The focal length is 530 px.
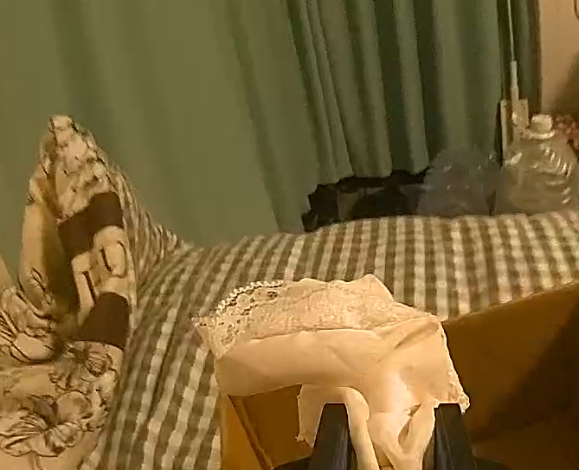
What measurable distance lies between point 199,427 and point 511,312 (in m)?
0.242

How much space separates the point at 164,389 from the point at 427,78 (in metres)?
1.905

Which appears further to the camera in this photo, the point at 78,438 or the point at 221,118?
the point at 221,118

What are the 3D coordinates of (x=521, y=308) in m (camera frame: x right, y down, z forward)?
(0.125, 0.039, 0.266)

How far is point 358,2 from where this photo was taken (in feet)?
6.306

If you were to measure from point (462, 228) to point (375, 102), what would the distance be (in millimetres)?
1703

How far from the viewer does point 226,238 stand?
1390mm

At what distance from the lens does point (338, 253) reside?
530mm

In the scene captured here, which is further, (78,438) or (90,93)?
(90,93)

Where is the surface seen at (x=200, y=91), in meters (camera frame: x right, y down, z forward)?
(-0.222, -0.345, 1.247)

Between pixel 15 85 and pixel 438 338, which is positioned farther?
pixel 15 85

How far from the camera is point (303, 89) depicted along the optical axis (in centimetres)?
211.3

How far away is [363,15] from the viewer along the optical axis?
1.948 meters

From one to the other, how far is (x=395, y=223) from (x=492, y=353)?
0.296m

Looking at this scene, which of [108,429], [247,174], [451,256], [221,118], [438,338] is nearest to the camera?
[438,338]

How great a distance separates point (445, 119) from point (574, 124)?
1.812ft

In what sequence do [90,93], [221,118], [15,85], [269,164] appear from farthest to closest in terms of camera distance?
[269,164] > [221,118] > [90,93] > [15,85]

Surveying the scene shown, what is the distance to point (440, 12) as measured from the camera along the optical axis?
186.4 centimetres

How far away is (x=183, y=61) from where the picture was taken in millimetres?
1176

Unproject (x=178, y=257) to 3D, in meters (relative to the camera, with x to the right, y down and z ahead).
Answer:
(-0.137, 0.026, 0.648)

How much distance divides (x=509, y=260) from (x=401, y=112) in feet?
5.826

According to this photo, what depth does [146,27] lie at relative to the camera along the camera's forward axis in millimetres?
1046

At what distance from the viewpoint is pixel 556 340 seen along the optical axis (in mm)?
278
